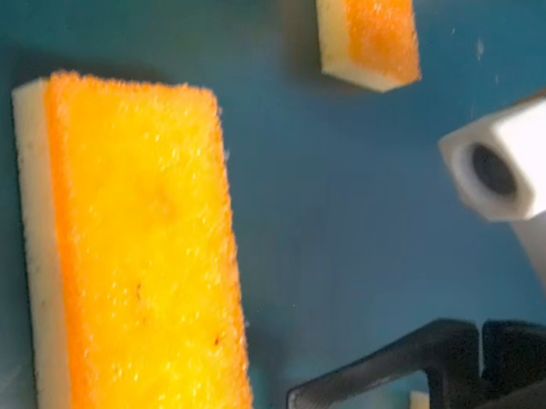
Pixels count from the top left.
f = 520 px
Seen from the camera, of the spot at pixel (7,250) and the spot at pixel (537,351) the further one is the spot at pixel (537,351).
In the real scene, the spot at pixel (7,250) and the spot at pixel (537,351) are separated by 174 millimeters, point to point.
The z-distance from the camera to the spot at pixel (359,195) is 307 millimeters.
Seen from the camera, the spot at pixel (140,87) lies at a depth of 149 millimeters.
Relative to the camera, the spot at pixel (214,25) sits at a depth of 213 millimeters.
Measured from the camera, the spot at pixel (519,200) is 186 millimeters away.
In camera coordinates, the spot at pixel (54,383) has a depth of 129 millimeters.
